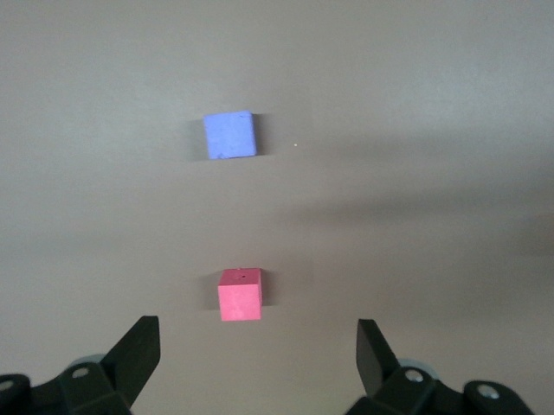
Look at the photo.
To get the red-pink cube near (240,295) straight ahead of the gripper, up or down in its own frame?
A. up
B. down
B.
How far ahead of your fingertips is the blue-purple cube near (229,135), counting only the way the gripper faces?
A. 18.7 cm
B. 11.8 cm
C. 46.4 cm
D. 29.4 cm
D.
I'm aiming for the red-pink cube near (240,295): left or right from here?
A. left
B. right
A.
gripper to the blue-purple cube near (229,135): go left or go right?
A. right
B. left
B.
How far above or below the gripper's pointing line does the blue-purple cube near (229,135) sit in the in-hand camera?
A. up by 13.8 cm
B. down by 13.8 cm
A.
